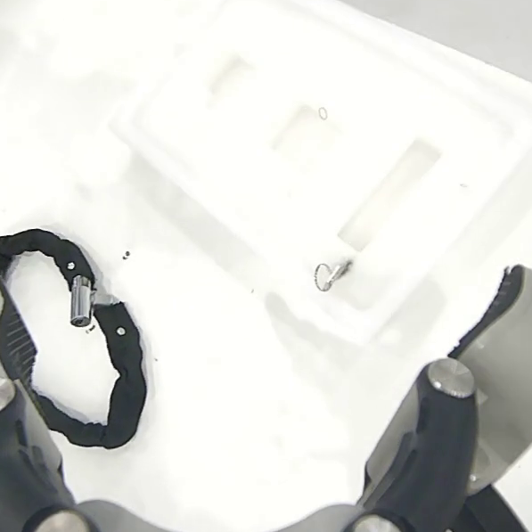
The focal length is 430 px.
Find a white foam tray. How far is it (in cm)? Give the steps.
Position in the image: (323, 139)
Opposite edges: (241, 239), (399, 32)
Size in pixels = sqrt((399 - 241)**2 + (239 - 32)**2) = 260 px
Physical size ~ 20.5 cm
Depth = focal length * physical size / size in pixels = 430 * 20.5 / 260 = 33.9 cm
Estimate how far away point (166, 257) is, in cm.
40.7
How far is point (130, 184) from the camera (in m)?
0.43
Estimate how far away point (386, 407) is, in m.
0.33
